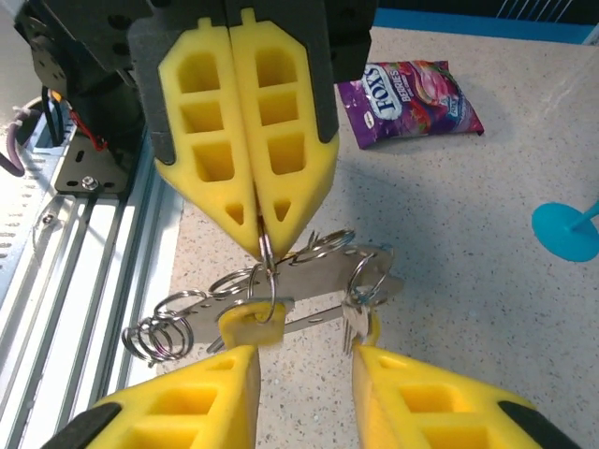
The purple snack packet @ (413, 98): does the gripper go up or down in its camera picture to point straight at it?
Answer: up
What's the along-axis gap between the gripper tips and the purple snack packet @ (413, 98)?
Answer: 40.3 centimetres
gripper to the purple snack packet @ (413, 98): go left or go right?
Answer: right
